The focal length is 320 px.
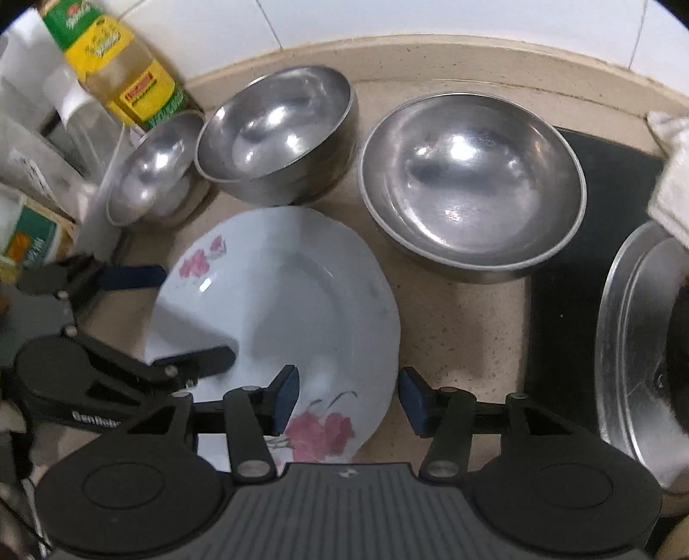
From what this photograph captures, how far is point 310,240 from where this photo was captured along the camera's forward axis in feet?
0.635

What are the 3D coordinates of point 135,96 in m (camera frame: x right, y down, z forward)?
(-0.197, -0.188, 0.209)

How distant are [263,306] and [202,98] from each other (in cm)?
27.0

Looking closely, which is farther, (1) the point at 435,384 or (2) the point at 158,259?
(2) the point at 158,259

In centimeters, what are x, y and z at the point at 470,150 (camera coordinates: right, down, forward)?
(7.3, -8.6, 16.4)

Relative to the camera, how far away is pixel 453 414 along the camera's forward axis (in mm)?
77

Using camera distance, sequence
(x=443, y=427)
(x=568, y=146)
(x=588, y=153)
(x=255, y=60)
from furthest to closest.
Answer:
(x=255, y=60)
(x=588, y=153)
(x=568, y=146)
(x=443, y=427)

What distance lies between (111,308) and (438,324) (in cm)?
29.0

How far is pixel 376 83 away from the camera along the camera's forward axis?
9.61 inches

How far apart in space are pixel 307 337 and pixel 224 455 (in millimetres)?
85

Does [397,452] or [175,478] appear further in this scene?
[397,452]

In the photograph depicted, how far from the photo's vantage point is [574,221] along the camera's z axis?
11.9cm

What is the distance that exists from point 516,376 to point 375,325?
8.4 cm

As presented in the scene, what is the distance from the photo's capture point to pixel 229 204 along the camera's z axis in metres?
0.242

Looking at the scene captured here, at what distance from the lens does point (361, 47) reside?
212 mm

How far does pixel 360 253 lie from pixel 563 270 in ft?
0.401

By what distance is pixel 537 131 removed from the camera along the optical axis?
0.138 m

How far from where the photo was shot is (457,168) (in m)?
0.169

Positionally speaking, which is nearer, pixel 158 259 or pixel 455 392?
pixel 455 392

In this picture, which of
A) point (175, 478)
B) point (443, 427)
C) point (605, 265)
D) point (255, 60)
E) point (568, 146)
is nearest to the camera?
point (175, 478)

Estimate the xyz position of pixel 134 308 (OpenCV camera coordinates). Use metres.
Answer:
(-0.187, 0.010, 0.241)

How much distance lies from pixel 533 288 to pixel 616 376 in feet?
0.240

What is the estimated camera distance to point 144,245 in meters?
0.260
